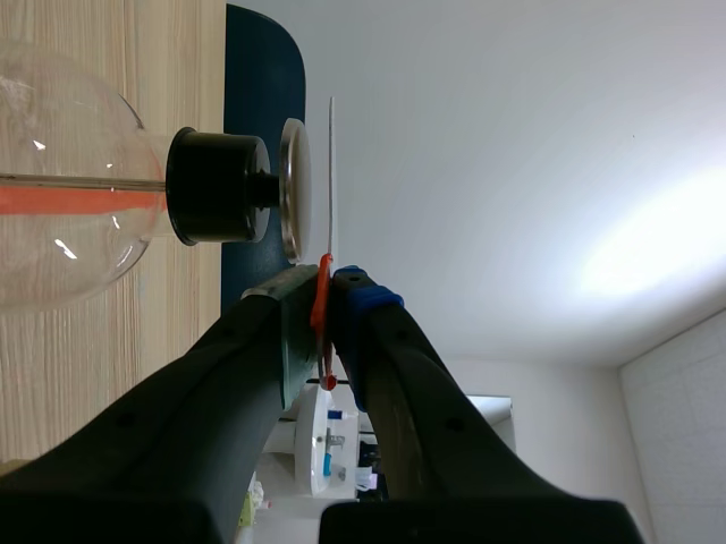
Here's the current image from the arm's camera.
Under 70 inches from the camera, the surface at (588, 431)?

no

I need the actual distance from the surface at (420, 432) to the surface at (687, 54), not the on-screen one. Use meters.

approximately 1.194 meters

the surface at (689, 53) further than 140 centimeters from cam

no

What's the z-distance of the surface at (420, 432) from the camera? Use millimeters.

approximately 66 millimeters

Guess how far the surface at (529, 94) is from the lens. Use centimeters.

approximately 103.9 centimeters

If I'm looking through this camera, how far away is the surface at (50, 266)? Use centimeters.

approximately 14.0 centimeters

